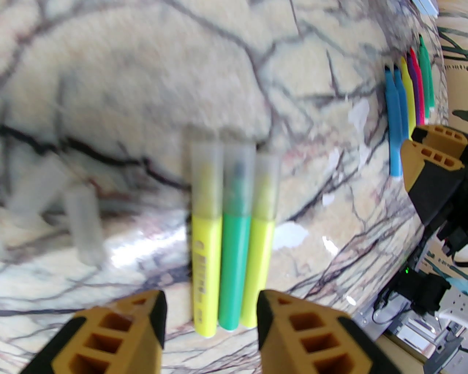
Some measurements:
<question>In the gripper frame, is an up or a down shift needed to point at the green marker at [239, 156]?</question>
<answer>You'd move up.</answer>
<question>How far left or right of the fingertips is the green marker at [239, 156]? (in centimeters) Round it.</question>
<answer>2 centimeters right or so.</answer>
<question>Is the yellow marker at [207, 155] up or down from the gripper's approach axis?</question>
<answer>The gripper should go up.</answer>
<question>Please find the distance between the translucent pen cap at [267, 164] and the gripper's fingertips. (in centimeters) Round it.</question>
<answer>7 centimeters in a straight line.</answer>
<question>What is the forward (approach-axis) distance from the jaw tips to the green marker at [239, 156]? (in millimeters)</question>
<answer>About 49 millimeters, forward only.</answer>
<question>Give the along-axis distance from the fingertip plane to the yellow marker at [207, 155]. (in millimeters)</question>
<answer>Around 44 millimeters to go.</answer>
